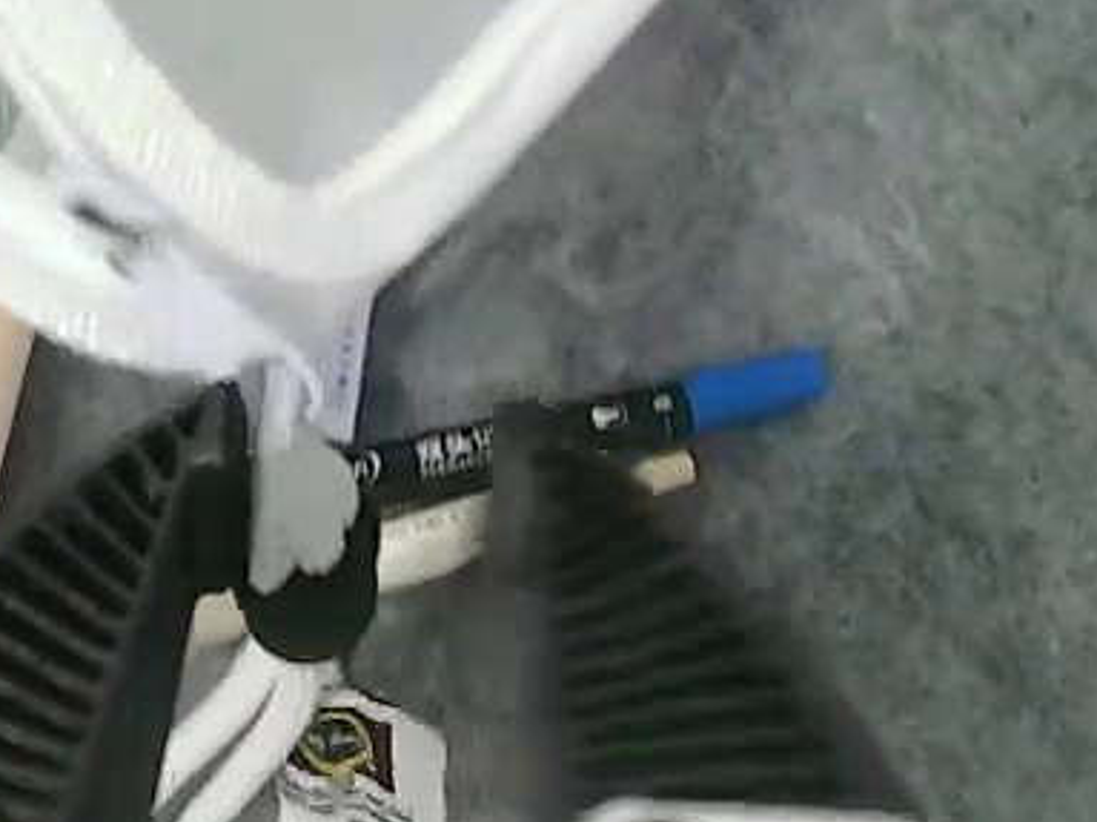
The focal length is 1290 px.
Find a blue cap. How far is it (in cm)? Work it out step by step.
Location: (728, 393)
Edge pixels: (692, 402), (827, 374)
Apparent span = √((827 - 692)² + (402 - 374)²) = 138 px
True span ≈ 2.5 cm
Depth = focal length · true span / apparent span = 1290 · 2.5 / 138 = 23.4 cm
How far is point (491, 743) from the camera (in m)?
0.212
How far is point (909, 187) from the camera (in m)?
0.238
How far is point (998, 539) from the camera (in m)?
0.223
